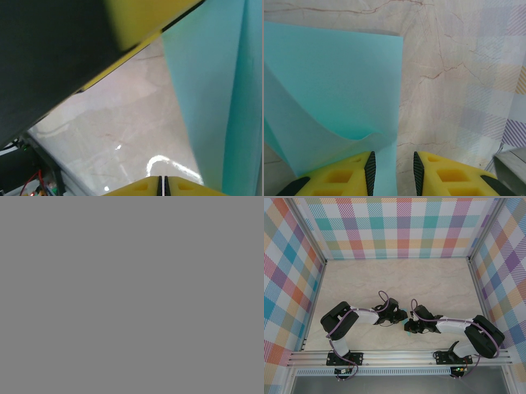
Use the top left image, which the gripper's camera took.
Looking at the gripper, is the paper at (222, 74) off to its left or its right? right
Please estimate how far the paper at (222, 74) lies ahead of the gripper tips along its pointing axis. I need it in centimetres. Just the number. 1.4
